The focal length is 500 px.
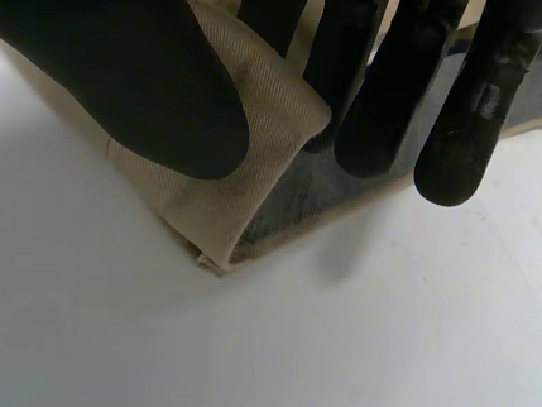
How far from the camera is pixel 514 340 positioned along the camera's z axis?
177 mm

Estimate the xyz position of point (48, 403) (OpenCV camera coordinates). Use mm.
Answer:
(-51, 46, 116)

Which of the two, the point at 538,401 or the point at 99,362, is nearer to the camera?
the point at 99,362

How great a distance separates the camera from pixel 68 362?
120mm

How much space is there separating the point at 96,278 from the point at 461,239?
0.13 m

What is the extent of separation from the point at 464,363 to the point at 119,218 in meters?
0.12

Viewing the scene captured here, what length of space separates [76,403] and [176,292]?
3.4 cm

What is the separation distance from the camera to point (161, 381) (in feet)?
0.41

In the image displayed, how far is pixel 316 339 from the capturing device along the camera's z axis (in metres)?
0.14

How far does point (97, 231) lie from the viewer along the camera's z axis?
131mm

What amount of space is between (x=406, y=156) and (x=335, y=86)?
0.06 metres

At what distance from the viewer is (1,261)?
0.398 ft

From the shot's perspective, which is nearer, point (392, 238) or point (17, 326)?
point (17, 326)

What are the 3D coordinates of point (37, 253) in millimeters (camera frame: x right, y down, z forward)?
(-57, 12, 125)

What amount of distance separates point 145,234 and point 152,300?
18mm

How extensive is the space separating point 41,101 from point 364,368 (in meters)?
0.12

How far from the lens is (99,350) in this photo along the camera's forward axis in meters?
0.12

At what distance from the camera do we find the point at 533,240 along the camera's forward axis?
0.660ft

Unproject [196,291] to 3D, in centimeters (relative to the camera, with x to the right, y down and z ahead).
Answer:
(-2.0, 2.4, 13.6)

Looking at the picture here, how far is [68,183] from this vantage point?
0.433ft
